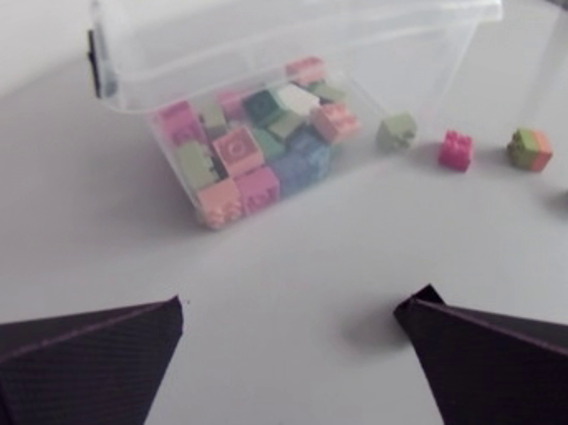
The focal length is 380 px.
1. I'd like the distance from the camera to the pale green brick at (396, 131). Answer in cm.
32.2
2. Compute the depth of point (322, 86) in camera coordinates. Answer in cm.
22.1
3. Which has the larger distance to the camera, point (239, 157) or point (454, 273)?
point (454, 273)
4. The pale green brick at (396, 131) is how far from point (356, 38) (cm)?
15.3
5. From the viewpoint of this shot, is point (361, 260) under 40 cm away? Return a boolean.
true
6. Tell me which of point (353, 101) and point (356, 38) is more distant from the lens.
point (353, 101)
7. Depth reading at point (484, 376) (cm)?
6.4
